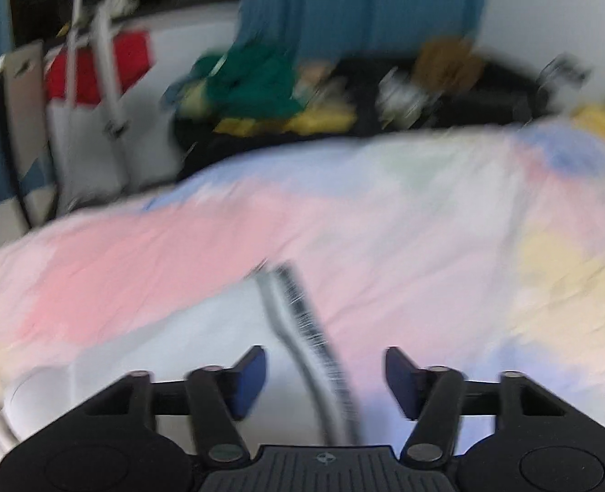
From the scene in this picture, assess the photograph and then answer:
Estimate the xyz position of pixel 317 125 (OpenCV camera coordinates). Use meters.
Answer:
(0.048, -0.413, 1.119)

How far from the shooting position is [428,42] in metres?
1.374

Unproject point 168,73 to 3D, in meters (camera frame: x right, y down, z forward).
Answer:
(-0.628, -0.809, 1.353)

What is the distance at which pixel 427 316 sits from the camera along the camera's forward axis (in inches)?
11.93

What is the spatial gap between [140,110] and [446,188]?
4.936ft

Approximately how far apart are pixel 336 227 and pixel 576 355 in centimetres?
29.8

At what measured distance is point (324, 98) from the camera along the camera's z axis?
1214mm

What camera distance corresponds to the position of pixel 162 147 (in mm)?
1581

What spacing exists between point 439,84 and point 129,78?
134.4 cm

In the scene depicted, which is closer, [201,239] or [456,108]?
[201,239]

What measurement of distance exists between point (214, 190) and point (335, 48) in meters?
1.374

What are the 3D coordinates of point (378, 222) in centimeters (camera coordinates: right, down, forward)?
(8.6, -2.7, 38.0)

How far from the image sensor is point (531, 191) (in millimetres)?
422

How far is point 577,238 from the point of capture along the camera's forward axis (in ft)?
1.184

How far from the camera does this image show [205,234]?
373 mm

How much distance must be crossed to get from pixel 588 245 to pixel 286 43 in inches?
56.68

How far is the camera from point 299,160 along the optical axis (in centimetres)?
45.8

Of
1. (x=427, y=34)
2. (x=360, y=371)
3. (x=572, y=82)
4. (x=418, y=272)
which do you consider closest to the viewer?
(x=360, y=371)

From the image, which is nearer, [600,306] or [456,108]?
[600,306]

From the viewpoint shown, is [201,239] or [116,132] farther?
[116,132]

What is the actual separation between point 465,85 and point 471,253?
1.512 metres

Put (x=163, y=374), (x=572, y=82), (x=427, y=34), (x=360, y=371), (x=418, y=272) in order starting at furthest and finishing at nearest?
(x=427, y=34)
(x=572, y=82)
(x=418, y=272)
(x=360, y=371)
(x=163, y=374)

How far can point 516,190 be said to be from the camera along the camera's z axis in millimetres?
426
